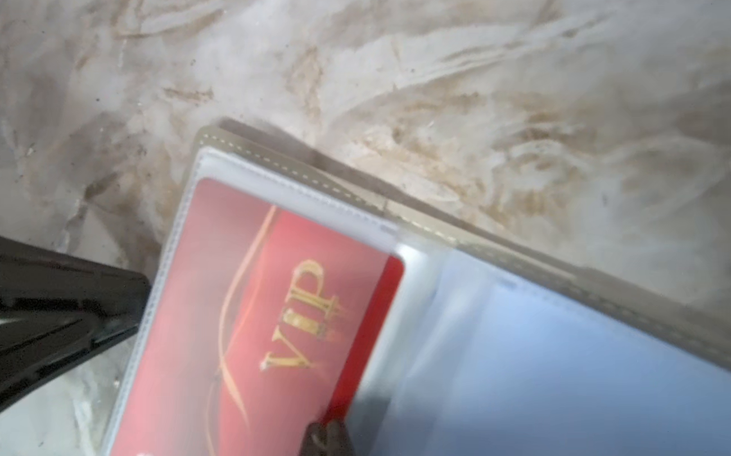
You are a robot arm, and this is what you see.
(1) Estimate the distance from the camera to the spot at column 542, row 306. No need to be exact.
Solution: 3 in
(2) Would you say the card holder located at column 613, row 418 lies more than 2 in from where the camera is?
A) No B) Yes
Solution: B) Yes
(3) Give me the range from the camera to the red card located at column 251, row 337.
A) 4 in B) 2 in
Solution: A) 4 in
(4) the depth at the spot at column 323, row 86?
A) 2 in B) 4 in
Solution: B) 4 in
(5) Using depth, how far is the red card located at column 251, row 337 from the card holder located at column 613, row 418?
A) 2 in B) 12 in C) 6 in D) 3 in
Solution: D) 3 in
